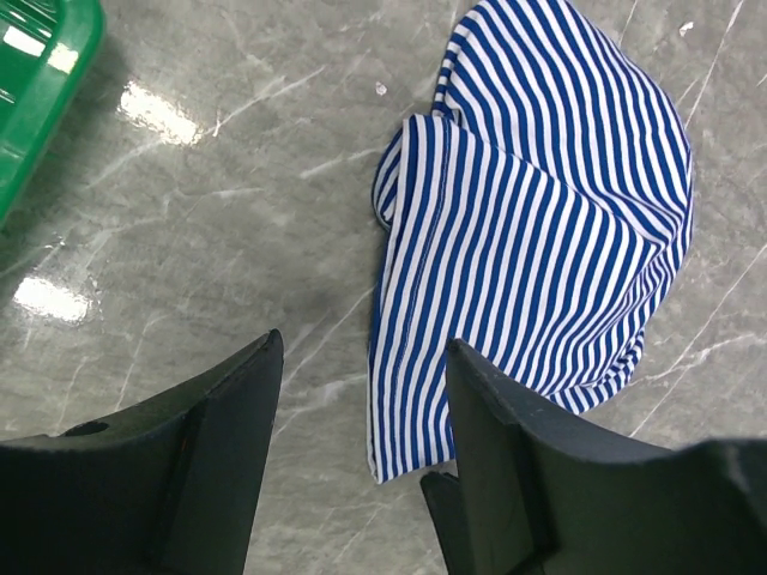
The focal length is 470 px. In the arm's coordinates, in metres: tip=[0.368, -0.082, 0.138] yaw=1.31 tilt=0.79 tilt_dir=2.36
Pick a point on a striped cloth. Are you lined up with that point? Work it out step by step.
Striped cloth: pixel (533, 200)
Going straight down, the gripper lands at: (270, 278)
Offset right in the picture ≈ 0.148 m
Offset up in the picture ≈ 0.044 m
Picture right, in the arm's axes = (cos(yaw), sin(yaw)) = (cos(1.31), sin(1.31)) = (0.258, 0.966)
Picture up, in the arm's axes = (-sin(yaw), cos(yaw)) = (-0.966, 0.258)
Move = offset right · picture right + offset up · picture up = 0.148 · (0.258, 0.966) + 0.044 · (-0.966, 0.258) = (-0.004, 0.154) m
Goal = tip + move = (0.368, -0.082) + (-0.004, 0.154) = (0.364, 0.072) m
Length of the move = √((-0.004)² + 0.154²) = 0.154 m
Lined up (within 0.02 m)? 0.154 ≥ 0.02, so no
